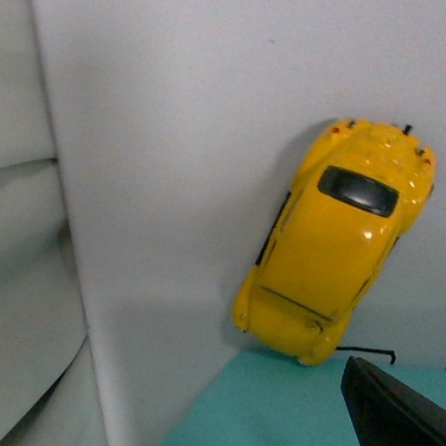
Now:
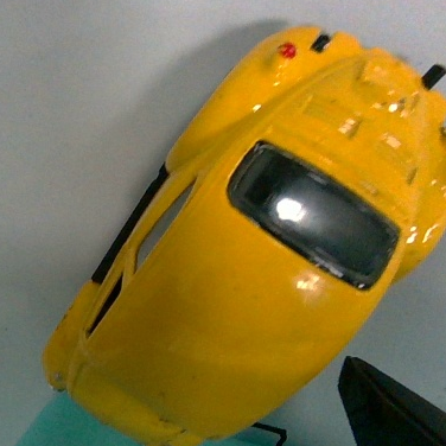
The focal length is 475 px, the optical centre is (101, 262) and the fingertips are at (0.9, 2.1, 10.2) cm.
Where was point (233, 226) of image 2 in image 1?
[323, 200]
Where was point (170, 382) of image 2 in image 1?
[305, 279]
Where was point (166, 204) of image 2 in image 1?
[291, 204]
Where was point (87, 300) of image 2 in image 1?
[255, 270]
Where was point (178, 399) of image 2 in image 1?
[310, 286]
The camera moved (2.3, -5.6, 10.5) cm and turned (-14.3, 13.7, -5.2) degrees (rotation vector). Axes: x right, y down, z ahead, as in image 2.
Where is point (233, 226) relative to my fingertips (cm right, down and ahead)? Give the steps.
In image 1: (323, 200)
Lens distortion: small
With the camera's turn undone = (323, 200) rotated by (14.3, -13.7, 5.2) degrees = (214, 98)
Disparity in y = 98 - 226 = -128 px
Pixels from centre = 98 - 262 = -164 px
Depth = (focal length * move down - pixels from centre * move ahead) / disparity = (475 * (-5.6) - (-164) * 10.5) / (-128) = (-2660 - (-1722)) / (-128) = -938 / (-128) = 7.3 cm
Right of the camera = (x - centre x) * depth / focal length = (233 - 101) * 7.3 / 475 = 2.0 cm
Down from the camera = (y - centre y) * depth / focal length = (226 - 262) * 7.3 / 475 = -0.6 cm
Offset = (right, down, depth) - fingertips = (2.0, -0.6, 7.3) - (0.9, 2.1, 10.2) = (1.1, -2.7, -2.9) cm
Between the fingers? no
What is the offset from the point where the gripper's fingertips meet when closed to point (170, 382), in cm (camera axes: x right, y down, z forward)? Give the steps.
In image 1: (305, 279)
Lens distortion: small
With the camera's turn undone = (305, 279) rotated by (14.3, -13.7, 5.2) degrees = (186, 174)
Disparity in y = 174 - 382 = -208 px
Pixels from centre = 174 - 262 = -88 px
Depth = (focal length * move down - pixels from centre * move ahead) / disparity = (475 * (-5.6) - (-88) * 10.5) / (-208) = (-2660 - (-924)) / (-208) = -1736 / (-208) = 8.3 cm
Right of the camera = (x - centre x) * depth / focal length = (170 - 101) * 8.3 / 475 = 1.2 cm
Down from the camera = (y - centre y) * depth / focal length = (382 - 262) * 8.3 / 475 = 2.1 cm
Offset = (right, down, depth) - fingertips = (1.2, 2.1, 8.3) - (0.9, 2.1, 10.2) = (0.3, 0.0, -1.9) cm
Between the fingers? yes
